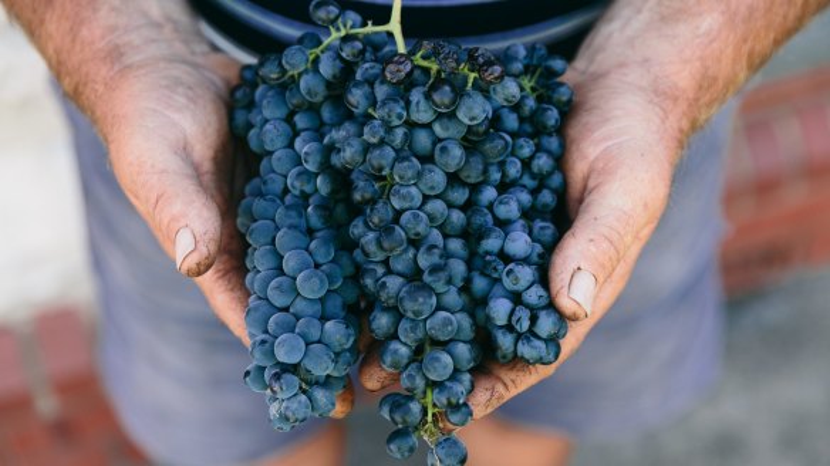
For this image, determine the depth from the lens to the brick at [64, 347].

about 5.2 feet

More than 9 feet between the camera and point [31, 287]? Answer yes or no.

no

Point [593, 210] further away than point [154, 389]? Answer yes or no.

no

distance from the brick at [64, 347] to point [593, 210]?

about 2.4 feet

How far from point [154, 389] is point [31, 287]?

about 1.0 feet

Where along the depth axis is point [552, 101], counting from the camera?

about 3.4 feet

